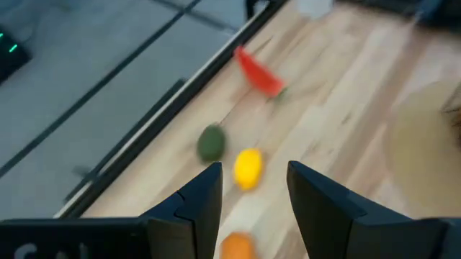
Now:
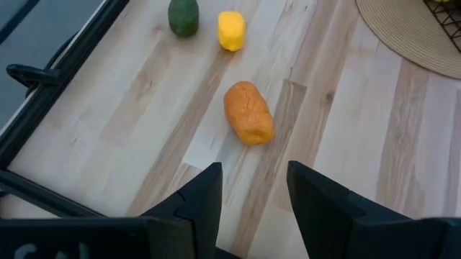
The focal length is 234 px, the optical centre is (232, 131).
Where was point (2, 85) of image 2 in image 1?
[94, 119]
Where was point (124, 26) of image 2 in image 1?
[165, 138]
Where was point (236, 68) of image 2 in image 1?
[246, 203]
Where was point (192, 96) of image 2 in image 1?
hidden
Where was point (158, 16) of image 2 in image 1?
[194, 134]
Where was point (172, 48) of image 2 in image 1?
[197, 168]
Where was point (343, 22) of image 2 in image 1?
[368, 173]
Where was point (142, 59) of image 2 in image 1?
[170, 174]
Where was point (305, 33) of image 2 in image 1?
hidden
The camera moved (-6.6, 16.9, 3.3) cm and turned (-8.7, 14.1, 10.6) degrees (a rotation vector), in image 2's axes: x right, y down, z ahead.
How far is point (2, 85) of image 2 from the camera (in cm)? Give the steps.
Same point in image 1: (94, 119)
Lens distortion: small
Without the rotation = (94, 119) rotated by (8.7, -14.1, -10.6) degrees = (-5, 114)
Parallax in y = 114 - 85 = 29 px
Pixels from centre = 114 - 131 = -17 px
Depth = (focal length * move down - pixels from centre * move ahead) / parallax = (234 * 16.9 - (-17) * 3.3) / 29 = (3954.6 - (-56.1)) / 29 = 4010.7 / 29 = 138.3 cm
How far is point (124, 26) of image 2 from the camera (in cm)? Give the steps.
Same point in image 1: (165, 138)
Lens distortion: small
Without the rotation = (165, 138) rotated by (8.7, -14.1, -10.6) degrees = (96, 121)
Parallax in y = 121 - 26 = 95 px
Pixels from centre = 121 - 131 = -10 px
Depth = (focal length * move down - pixels from centre * move ahead) / parallax = (234 * 16.9 - (-10) * 3.3) / 95 = (3954.6 - (-33)) / 95 = 3987.6 / 95 = 42.0 cm
